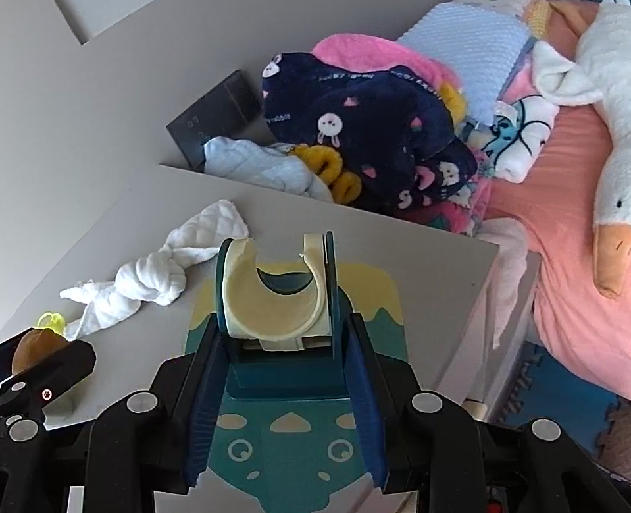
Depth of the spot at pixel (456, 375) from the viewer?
about 11.4 in
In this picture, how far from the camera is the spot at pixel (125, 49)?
about 18.5 in
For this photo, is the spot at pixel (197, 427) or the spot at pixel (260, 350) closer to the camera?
the spot at pixel (197, 427)
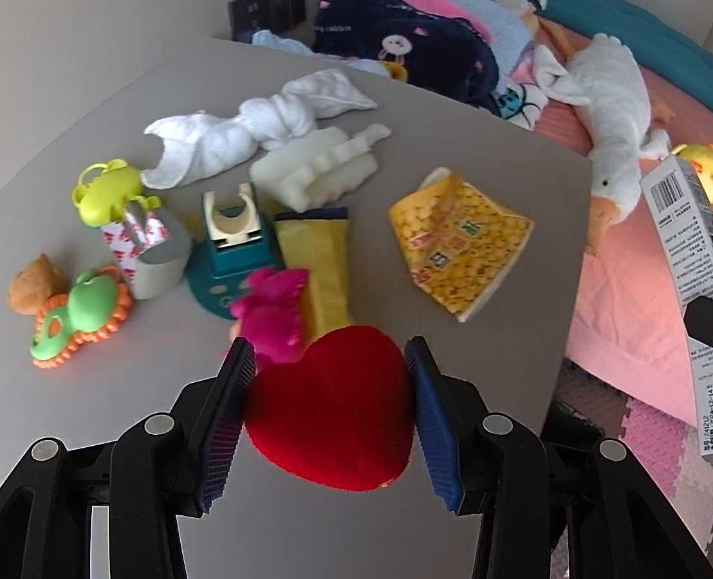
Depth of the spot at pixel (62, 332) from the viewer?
about 7.3 in
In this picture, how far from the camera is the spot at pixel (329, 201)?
about 10.2 in
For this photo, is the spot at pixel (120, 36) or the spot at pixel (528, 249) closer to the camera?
the spot at pixel (528, 249)
